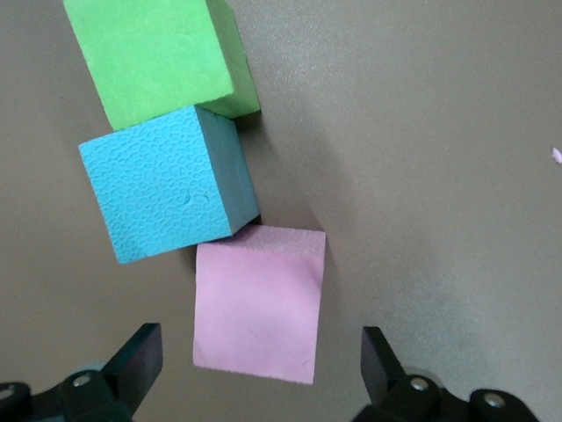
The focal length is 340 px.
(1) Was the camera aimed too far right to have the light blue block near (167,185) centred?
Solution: yes
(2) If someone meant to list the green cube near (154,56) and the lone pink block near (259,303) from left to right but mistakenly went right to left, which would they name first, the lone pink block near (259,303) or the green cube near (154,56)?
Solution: the lone pink block
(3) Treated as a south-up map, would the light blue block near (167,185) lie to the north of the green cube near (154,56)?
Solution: yes
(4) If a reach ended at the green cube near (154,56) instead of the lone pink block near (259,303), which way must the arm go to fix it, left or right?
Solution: right
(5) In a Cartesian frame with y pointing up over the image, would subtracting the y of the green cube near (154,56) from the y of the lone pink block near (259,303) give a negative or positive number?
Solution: negative
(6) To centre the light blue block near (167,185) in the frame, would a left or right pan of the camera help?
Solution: left
